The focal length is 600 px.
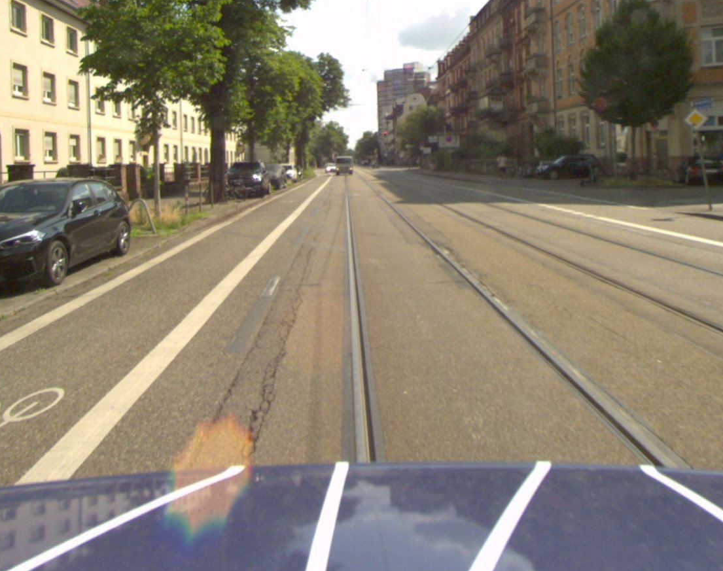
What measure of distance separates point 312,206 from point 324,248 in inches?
408

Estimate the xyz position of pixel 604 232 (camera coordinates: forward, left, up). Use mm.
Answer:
(12562, -5040, 1151)

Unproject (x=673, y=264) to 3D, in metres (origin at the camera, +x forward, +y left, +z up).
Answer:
(8.92, -4.53, 0.35)

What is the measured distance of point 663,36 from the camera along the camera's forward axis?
85.8 feet

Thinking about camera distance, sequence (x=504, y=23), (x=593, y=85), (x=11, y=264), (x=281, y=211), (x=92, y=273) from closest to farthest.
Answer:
(x=11, y=264), (x=92, y=273), (x=281, y=211), (x=593, y=85), (x=504, y=23)

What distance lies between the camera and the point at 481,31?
225 feet

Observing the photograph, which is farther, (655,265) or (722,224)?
(722,224)

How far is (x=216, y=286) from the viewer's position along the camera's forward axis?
27.8ft

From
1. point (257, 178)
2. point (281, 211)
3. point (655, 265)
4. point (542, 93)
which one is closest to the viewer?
point (655, 265)

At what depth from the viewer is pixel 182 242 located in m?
13.3

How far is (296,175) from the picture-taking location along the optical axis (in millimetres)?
47865

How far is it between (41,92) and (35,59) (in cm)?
163

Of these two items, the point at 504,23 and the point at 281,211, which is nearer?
the point at 281,211

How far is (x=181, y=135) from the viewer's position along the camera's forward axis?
170ft

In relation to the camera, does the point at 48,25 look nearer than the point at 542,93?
Yes

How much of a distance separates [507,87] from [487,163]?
58.5 feet

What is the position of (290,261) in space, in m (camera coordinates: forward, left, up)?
(10.07, 1.20, 0.43)

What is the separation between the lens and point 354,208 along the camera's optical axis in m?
20.0

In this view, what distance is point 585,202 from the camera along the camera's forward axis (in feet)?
66.6

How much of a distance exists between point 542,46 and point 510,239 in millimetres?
43959

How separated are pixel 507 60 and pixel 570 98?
18.1 metres

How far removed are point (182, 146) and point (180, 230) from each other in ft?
135

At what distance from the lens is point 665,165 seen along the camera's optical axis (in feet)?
102
